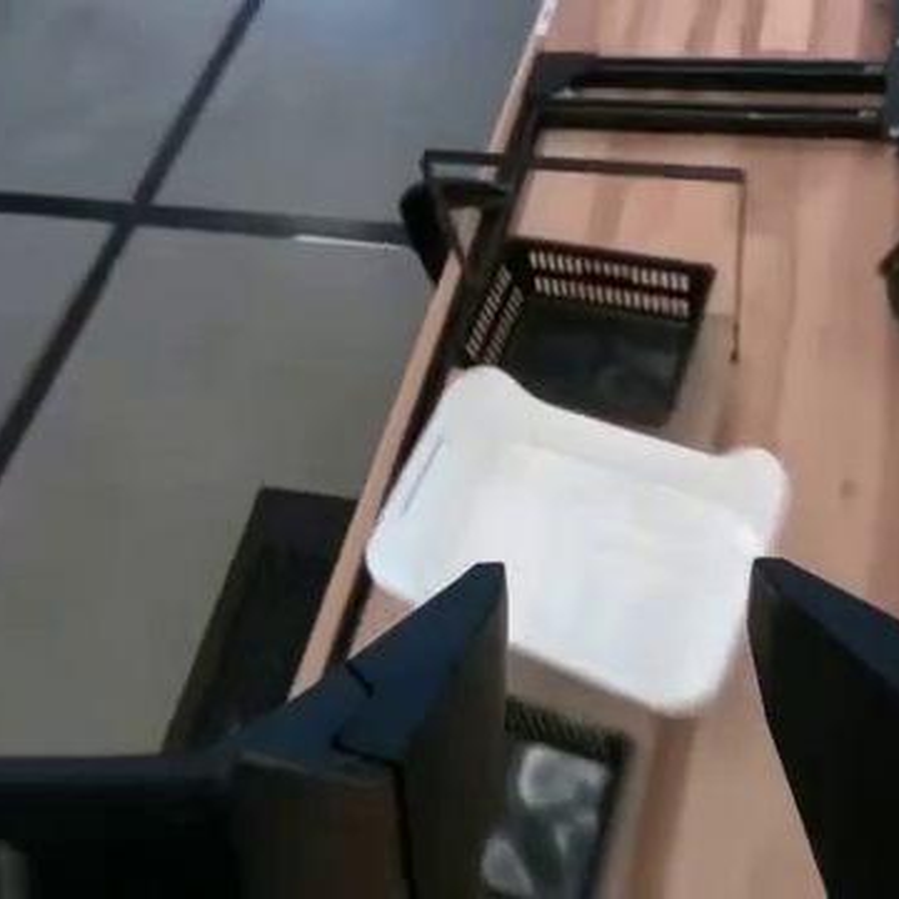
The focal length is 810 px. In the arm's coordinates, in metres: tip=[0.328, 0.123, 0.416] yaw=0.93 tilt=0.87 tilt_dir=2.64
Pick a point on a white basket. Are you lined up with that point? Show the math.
White basket: at (583, 538)
Where the gripper would land if lowered vertically: (697, 837)
Error right in the picture ≈ -0.052 m
Error up in the picture ≈ 0.156 m
Picture right, in the arm's axes = (cos(yaw), sin(yaw)) = (cos(0.93), sin(0.93)) = (0.598, 0.802)
Picture up, in the arm's axes = (-sin(yaw), cos(yaw)) = (-0.802, 0.598)
Move = error right · picture right + error up · picture up = -0.052 · (0.598, 0.802) + 0.156 · (-0.802, 0.598) = (-0.156, 0.052) m
Target = tip + move = (0.328, 0.123) + (-0.156, 0.052) = (0.172, 0.175) m
Length of the move = √((-0.156)² + 0.052²) = 0.164 m
Lined up (within 0.02 m)? 0.164 ≥ 0.02, so no
